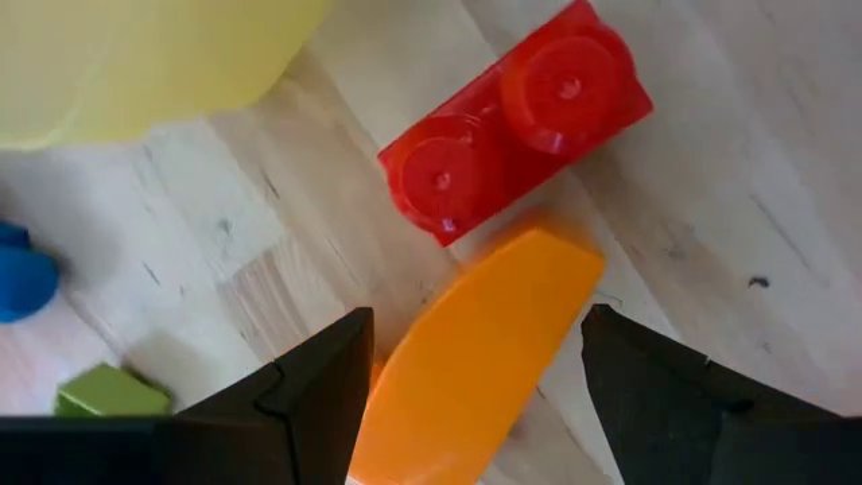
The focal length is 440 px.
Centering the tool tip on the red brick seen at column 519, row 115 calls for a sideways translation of 0.3 inches right.
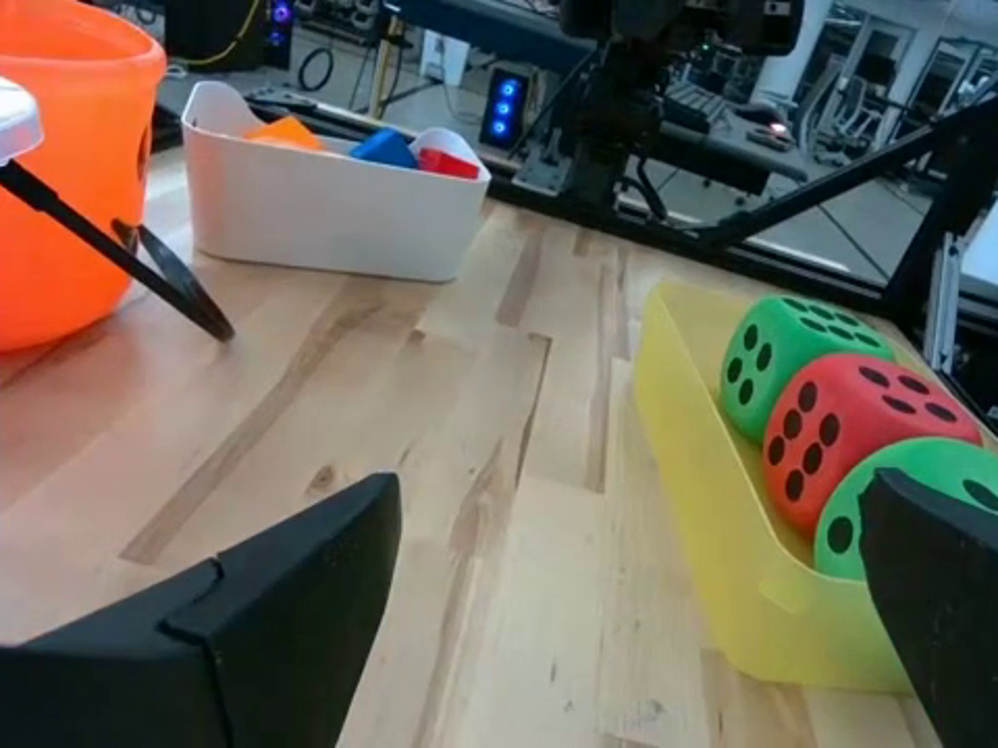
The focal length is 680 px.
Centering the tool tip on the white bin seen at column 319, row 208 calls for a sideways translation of 6.8 inches left.
